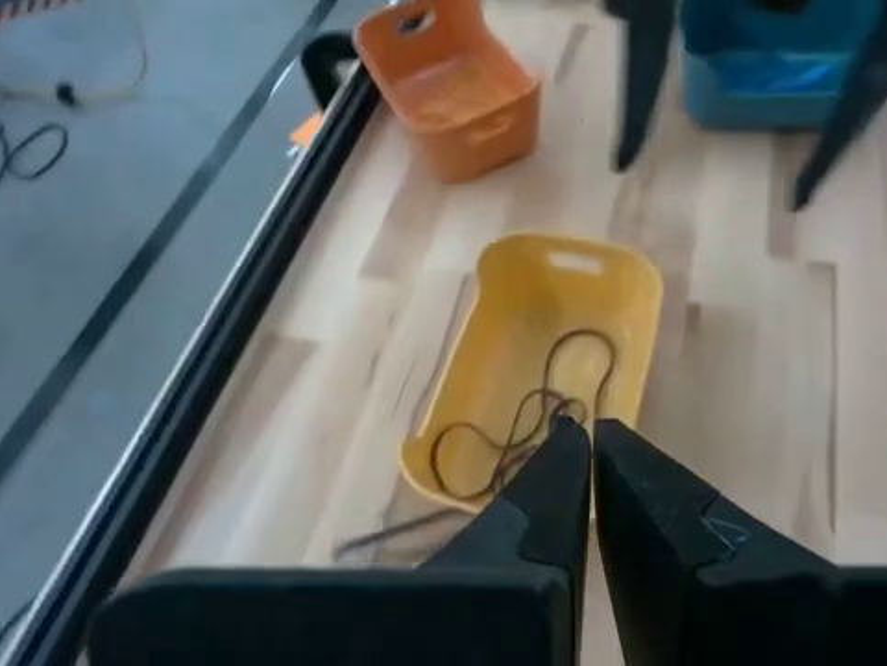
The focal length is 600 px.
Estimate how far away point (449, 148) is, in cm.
40.6
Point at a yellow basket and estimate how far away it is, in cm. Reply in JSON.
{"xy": [560, 285], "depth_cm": 35.9}
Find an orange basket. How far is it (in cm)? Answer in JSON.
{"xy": [459, 89], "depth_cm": 49.0}
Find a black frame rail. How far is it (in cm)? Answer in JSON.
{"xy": [106, 544], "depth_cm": 31.1}
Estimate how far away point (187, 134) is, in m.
1.860
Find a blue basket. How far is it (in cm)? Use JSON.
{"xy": [765, 58], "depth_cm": 46.5}
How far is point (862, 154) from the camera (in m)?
0.414
